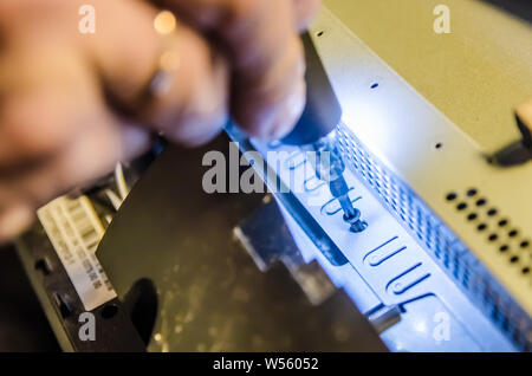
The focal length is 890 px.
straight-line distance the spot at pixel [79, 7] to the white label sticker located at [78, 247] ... 20.0 cm.
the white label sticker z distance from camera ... 44.1 cm.
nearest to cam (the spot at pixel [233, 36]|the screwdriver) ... The spot at pixel [233, 36].
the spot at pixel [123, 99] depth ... 26.6 cm.
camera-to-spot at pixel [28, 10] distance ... 25.7 cm.
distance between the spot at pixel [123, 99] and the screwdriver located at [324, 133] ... 9.3 cm.
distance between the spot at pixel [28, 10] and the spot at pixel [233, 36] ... 6.0 cm.
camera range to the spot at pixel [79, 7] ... 26.3 cm.
